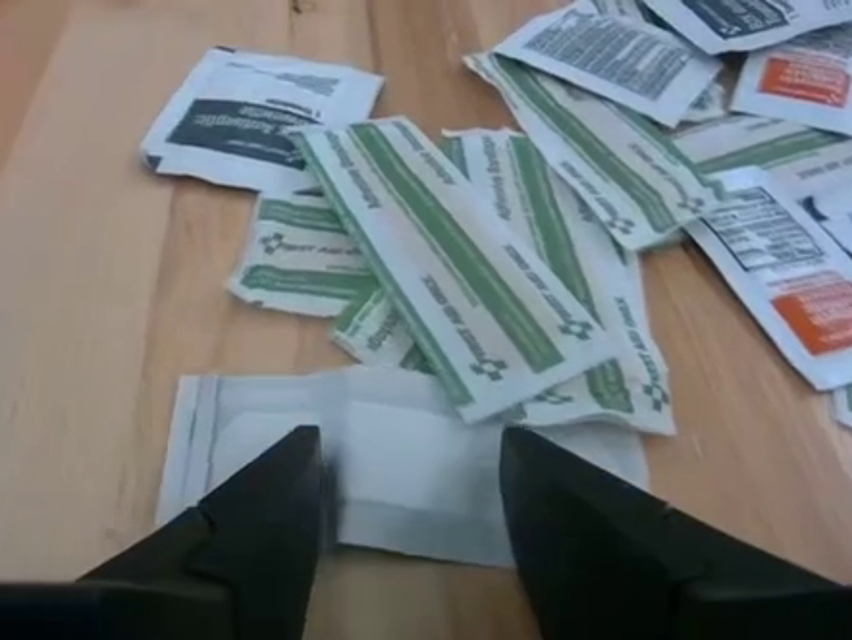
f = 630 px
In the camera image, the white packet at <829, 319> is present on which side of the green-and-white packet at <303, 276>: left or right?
right
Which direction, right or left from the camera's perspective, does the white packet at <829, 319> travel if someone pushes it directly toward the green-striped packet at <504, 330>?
left
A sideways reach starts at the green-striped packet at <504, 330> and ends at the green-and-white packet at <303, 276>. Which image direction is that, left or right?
left
